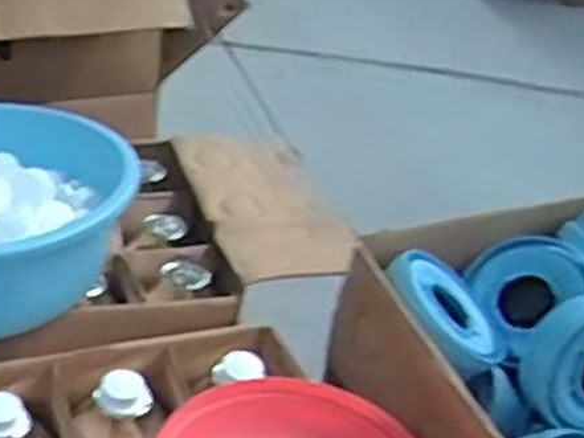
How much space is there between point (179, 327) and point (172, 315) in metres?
0.016

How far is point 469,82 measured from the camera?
2.337 m

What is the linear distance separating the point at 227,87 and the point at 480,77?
63.5 cm

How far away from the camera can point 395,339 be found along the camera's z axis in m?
0.844

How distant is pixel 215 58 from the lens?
6.990ft

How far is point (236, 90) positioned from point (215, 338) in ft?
3.692

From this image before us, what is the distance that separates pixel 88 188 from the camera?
100.8cm

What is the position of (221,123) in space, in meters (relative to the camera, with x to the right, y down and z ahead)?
(-0.152, -0.201, 1.969)

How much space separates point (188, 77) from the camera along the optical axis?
209.8cm

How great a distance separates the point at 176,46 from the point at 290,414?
2.419ft

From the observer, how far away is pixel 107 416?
84.8 centimetres

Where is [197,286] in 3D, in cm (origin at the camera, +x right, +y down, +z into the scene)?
(-10.6, 7.6, 103.3)

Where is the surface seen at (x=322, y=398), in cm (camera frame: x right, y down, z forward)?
(2.5, 16.1, 83.6)

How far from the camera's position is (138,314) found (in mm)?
976

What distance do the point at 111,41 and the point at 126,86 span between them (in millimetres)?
103

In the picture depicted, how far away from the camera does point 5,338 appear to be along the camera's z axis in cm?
90.7

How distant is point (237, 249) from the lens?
1037 mm

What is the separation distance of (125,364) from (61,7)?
496 mm
